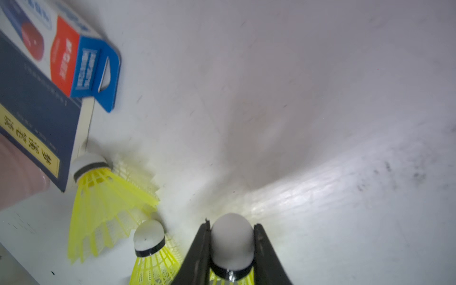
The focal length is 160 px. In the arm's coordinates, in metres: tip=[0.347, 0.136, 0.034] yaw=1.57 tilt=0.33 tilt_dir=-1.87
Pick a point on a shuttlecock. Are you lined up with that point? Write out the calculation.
Shuttlecock: pixel (232, 246)
Spot straight below the gripper: (242, 198)
Error right in the picture: about 0.006 m (measured in the arm's xy plane; from this camera angle, the point appears left of the landing spot)
Error up in the picture: about 0.012 m (measured in the arm's xy plane; from this camera angle, the point appears below the landing spot)
Picture right, in the arm's axes = (cos(yaw), sin(yaw)) = (cos(1.57), sin(1.57)) = (0.001, 1.000)
Picture up, in the arm's axes = (-sin(yaw), cos(yaw)) = (-1.000, 0.001)
Move = error right * picture right + error up * picture up = 0.006 * (0.001, 1.000) + 0.012 * (-1.000, 0.001) = (-0.012, 0.006) m
Target = tip + move = (0.347, 0.136) + (-0.012, 0.006) = (0.335, 0.142) m
Length of the move = sqrt((-0.012)^2 + 0.006^2) = 0.013 m
Lined up (within 0.02 m)? 0.013 < 0.02, so yes
